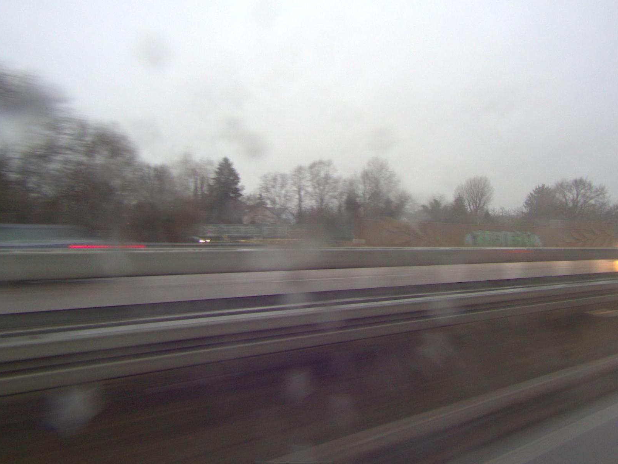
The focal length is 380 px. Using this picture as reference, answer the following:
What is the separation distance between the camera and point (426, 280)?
5203 mm

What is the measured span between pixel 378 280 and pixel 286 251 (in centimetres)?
149

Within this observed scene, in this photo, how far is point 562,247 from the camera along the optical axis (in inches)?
235

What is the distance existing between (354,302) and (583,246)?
4.72 meters

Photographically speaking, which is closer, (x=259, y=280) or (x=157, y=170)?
(x=259, y=280)

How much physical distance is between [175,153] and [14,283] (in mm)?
38764

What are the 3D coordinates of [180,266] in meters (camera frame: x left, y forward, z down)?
(0.99, 2.90, 0.26)

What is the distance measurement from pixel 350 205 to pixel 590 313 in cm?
7208

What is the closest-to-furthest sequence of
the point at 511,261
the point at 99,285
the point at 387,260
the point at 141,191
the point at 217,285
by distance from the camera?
1. the point at 99,285
2. the point at 217,285
3. the point at 387,260
4. the point at 511,261
5. the point at 141,191

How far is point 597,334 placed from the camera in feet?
18.7

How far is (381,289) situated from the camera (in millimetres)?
4822

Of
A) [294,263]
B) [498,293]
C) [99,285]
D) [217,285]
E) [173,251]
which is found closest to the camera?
[99,285]

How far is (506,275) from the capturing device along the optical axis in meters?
6.32

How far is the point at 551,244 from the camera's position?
19.8 ft

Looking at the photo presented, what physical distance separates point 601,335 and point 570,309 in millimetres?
1652

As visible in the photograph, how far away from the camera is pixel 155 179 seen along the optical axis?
117 feet

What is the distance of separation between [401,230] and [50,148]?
33.9 m

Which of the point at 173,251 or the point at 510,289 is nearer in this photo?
the point at 173,251

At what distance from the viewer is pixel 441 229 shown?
46.0m

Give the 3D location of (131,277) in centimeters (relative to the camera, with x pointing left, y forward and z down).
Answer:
(128, 268, 31)

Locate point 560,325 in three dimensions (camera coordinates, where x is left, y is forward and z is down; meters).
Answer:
(-3.87, 6.01, 1.39)

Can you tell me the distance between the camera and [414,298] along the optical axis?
13.2 ft
